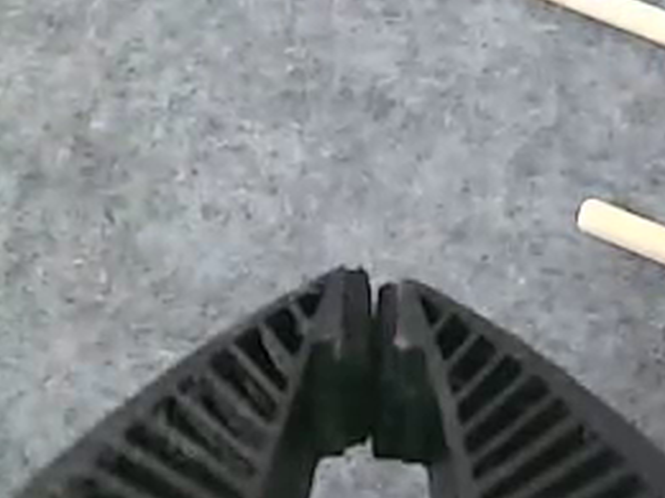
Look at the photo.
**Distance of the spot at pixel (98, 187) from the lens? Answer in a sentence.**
The distance between the lens and the spot at pixel (98, 187) is 21.0 centimeters.

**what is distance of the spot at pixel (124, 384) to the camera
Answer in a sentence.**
The camera sees the spot at pixel (124, 384) at a depth of 19.4 centimeters.

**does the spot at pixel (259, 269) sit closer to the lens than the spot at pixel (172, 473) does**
Nope

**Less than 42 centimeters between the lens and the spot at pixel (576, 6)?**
Yep

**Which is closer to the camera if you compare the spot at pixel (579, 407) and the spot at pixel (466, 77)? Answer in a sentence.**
Between the spot at pixel (466, 77) and the spot at pixel (579, 407), the nearer to the camera turns out to be the spot at pixel (579, 407).

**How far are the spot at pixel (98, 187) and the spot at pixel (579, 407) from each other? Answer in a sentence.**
The real-world distance between the spot at pixel (98, 187) and the spot at pixel (579, 407) is approximately 12.5 centimeters.

